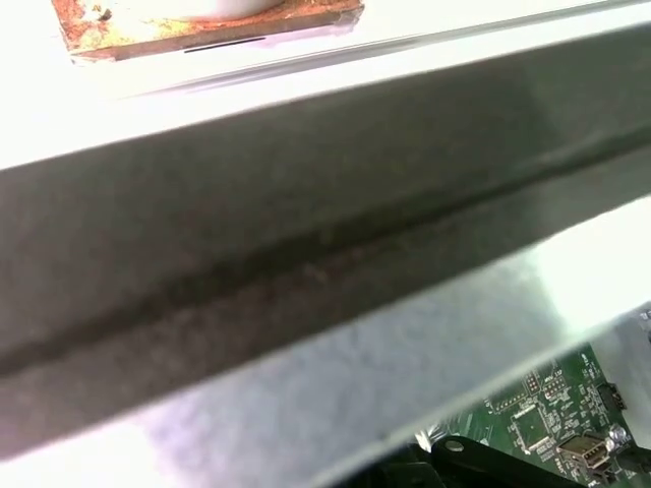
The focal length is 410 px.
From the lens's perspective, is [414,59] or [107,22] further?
[414,59]

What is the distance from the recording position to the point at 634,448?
7.55 inches

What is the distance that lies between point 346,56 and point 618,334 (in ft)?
0.719

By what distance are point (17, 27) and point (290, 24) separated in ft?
0.427

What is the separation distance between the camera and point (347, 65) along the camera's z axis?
0.742 feet

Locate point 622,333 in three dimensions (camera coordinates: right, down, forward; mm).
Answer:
(168, 48, 224)

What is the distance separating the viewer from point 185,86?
0.201 m

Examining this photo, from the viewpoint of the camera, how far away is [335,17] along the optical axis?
22.7 centimetres

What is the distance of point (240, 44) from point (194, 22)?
24mm

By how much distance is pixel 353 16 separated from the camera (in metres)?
0.231

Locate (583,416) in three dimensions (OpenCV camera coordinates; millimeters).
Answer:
(124, 81, 191)

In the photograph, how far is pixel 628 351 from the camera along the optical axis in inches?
8.76

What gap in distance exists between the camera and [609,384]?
0.638 ft

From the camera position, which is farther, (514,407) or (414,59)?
(414,59)

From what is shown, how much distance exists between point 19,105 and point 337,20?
0.545 ft

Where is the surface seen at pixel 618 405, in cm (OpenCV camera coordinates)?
(14.3, 7.6, 19.3)

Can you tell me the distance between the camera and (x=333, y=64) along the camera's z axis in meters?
0.224

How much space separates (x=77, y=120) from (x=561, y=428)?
0.878ft

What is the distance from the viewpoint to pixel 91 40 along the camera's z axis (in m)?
0.186

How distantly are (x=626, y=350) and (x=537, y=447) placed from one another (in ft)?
0.291
